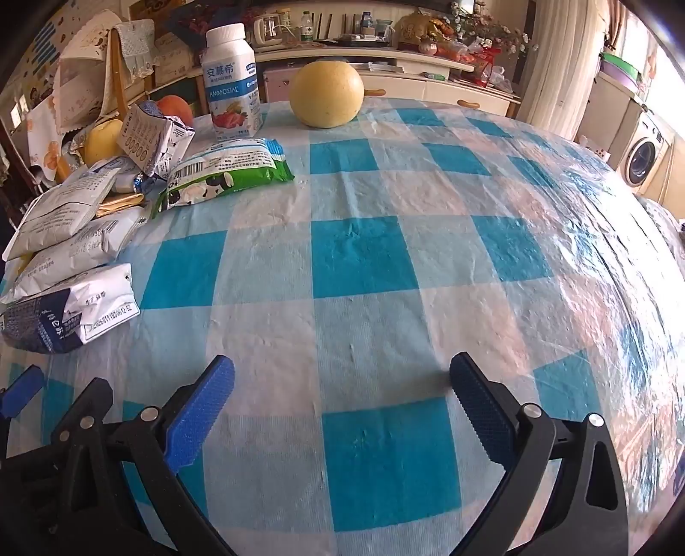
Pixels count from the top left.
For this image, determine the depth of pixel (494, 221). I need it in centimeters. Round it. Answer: 16
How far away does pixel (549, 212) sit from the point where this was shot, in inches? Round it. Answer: 7
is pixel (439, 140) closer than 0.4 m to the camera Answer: Yes
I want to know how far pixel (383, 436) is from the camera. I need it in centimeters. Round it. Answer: 9
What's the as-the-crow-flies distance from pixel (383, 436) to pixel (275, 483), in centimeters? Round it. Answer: 5
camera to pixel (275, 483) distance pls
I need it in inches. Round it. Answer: 3
